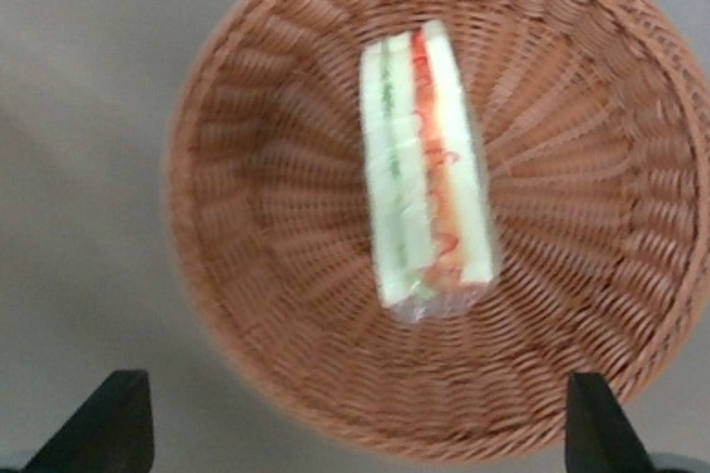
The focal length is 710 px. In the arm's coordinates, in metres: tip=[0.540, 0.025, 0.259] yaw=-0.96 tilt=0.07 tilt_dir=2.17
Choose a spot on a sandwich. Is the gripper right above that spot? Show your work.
Sandwich: at (422, 179)
Spot straight below the gripper: (409, 222)
Gap right in the image ≈ 0.005 m
Gap up in the image ≈ 0.016 m
Image right, in the arm's axes = (cos(yaw), sin(yaw)) = (cos(-0.96), sin(-0.96)) = (0.574, -0.819)
Image up, in the arm's axes = (-sin(yaw), cos(yaw)) = (0.819, 0.574)
Move = gap right × image right + gap up × image up = 0.005 × (0.574, -0.819) + 0.016 × (0.819, 0.574) = (0.016, 0.005) m
Target = tip + move = (0.540, 0.025) + (0.016, 0.005) = (0.556, 0.030) m
Distance to move = √(0.016² + 0.005²) = 0.017 m
Lined up (within 0.02 m)? 0.017 < 0.02, so yes
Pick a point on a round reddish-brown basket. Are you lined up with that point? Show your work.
Round reddish-brown basket: at (595, 57)
Spot straight below the gripper: (409, 222)
Gap right in the image ≈ 0.096 m
Gap up in the image ≈ 0.066 m
Image right, in the arm's axes = (cos(yaw), sin(yaw)) = (cos(-0.96), sin(-0.96)) = (0.574, -0.819)
Image up, in the arm's axes = (-sin(yaw), cos(yaw)) = (0.819, 0.574)
Move = gap right × image right + gap up × image up = 0.096 × (0.574, -0.819) + 0.066 × (0.819, 0.574) = (0.109, -0.041) m
Target = tip + move = (0.540, 0.025) + (0.109, -0.041) = (0.649, -0.016) m
Distance to move = √(0.109² + (-0.041)²) = 0.116 m
Lined up (within 0.02 m)? 0.116 ≥ 0.02, so no
